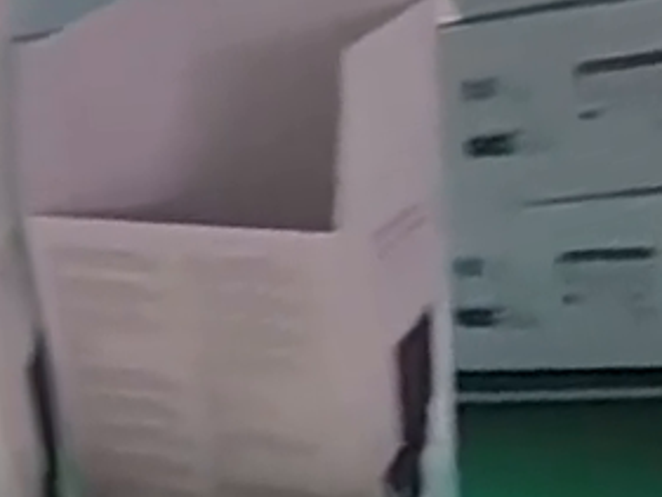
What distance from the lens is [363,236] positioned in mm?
597

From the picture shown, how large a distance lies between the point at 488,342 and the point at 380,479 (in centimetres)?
28.5

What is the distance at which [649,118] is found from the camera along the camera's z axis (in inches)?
32.95

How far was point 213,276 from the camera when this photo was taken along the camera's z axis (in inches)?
24.06

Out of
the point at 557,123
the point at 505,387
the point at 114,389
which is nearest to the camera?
the point at 114,389

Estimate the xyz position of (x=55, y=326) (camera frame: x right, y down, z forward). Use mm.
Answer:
(-128, 36, 670)

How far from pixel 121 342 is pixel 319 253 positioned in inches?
4.25

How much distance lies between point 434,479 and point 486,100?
9.64 inches

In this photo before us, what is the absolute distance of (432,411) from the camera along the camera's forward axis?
705 millimetres

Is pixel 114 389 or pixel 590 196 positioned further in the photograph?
pixel 590 196

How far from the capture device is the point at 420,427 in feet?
2.267

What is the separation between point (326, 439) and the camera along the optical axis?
0.636 meters

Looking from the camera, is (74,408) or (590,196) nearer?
(74,408)

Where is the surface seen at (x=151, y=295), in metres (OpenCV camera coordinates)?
(-0.078, 0.021, 0.627)

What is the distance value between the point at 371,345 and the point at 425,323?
68 mm

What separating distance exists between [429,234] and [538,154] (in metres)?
0.199

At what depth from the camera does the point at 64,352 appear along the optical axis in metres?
0.672

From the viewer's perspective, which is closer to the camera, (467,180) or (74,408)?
(74,408)

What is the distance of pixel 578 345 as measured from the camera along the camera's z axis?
0.903 m

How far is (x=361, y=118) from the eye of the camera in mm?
585

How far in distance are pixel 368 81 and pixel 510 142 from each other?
0.933ft

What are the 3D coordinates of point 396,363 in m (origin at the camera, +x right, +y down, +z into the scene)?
(0.029, 0.052, 0.647)

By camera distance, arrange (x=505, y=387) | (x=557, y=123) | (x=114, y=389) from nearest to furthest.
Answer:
(x=114, y=389) → (x=557, y=123) → (x=505, y=387)
